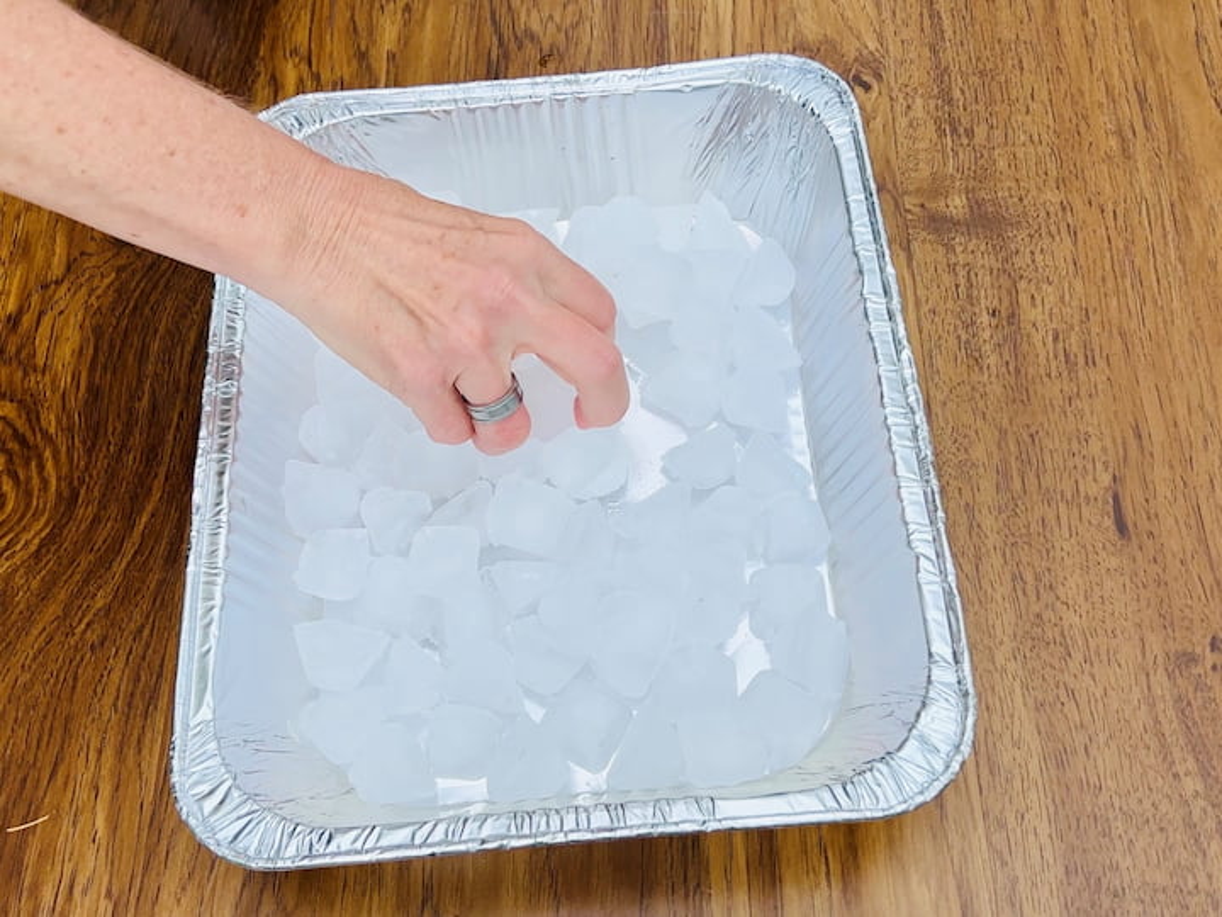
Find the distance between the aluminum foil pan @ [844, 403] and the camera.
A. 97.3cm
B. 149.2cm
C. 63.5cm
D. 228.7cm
C
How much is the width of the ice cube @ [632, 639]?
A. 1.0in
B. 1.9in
A
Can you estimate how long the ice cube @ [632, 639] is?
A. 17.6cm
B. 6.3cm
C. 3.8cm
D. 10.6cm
C
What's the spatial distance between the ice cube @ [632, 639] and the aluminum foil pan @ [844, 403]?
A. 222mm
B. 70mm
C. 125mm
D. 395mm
C
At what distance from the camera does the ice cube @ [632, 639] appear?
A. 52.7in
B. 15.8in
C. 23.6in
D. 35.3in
C
